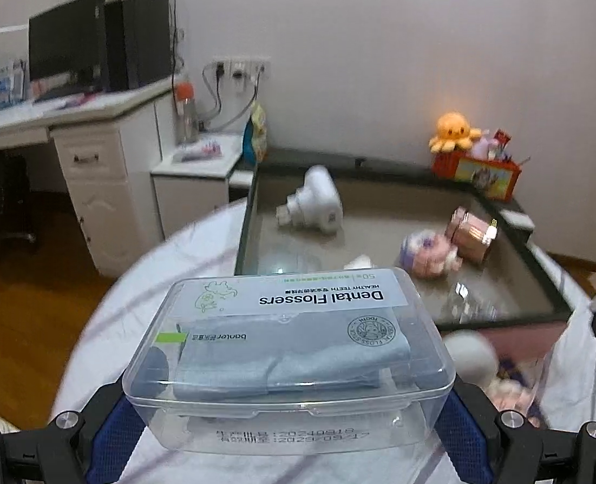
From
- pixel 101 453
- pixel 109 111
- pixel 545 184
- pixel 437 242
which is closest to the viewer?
pixel 101 453

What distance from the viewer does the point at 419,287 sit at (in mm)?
297

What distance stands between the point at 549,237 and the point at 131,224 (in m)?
2.02

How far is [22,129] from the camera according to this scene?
0.86 metres

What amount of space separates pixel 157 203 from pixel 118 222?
17.6 centimetres

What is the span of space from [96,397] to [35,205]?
2334 mm

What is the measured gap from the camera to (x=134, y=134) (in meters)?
0.98

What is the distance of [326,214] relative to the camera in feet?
1.11

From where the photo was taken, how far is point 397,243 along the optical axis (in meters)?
0.35

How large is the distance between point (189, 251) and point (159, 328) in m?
0.24

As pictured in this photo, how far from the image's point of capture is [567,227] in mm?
1407

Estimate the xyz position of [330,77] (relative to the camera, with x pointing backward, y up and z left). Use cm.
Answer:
(-121.3, 65.9, -13.3)

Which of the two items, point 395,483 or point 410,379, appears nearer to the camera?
point 410,379

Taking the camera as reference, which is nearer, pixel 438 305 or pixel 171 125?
pixel 438 305

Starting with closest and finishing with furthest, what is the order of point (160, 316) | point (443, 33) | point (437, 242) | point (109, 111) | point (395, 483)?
point (160, 316)
point (395, 483)
point (437, 242)
point (109, 111)
point (443, 33)

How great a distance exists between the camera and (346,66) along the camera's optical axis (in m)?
1.18

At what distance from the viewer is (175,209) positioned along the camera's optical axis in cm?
120.2

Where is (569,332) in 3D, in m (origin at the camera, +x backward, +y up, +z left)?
(-0.253, -0.089, -0.285)

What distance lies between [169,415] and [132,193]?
43.33 inches

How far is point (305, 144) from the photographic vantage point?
138.9cm

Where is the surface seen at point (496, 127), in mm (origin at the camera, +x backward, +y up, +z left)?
(-1214, 510, -867)

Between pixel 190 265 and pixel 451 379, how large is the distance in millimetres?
272

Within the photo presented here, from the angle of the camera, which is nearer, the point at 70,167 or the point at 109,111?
the point at 109,111
